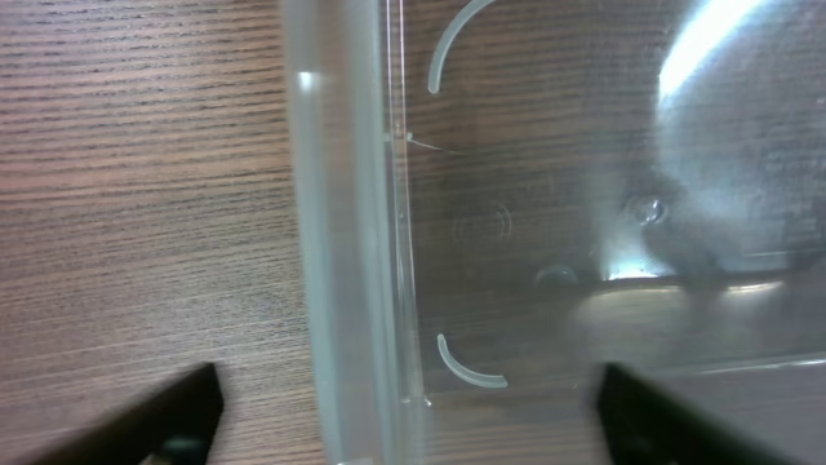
* **the container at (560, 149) offset above or below gripper aim (wrist camera):** Up: 4 centimetres
* **fingertips to the container along approach axis:** 6 centimetres
